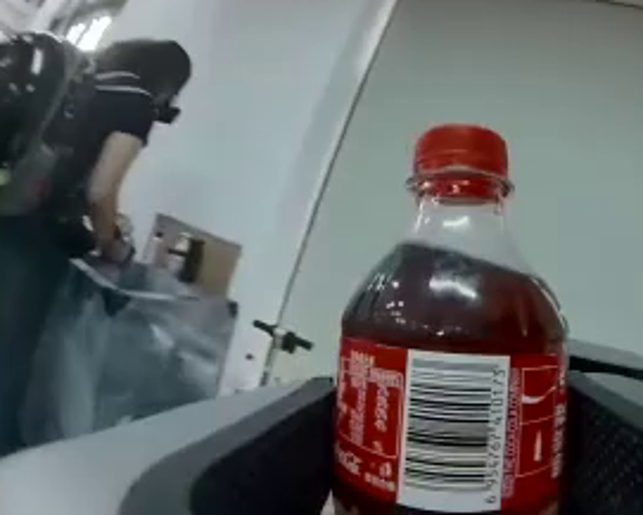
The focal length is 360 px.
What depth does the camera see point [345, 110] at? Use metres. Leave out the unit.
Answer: 1.565
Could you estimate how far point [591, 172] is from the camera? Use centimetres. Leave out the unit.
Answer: 103.3
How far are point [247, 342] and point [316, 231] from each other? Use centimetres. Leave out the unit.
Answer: 53.7
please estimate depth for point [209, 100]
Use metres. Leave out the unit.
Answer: 1.733
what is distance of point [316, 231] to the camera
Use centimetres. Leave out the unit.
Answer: 160.1
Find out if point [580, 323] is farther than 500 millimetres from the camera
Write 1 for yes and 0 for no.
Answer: 1
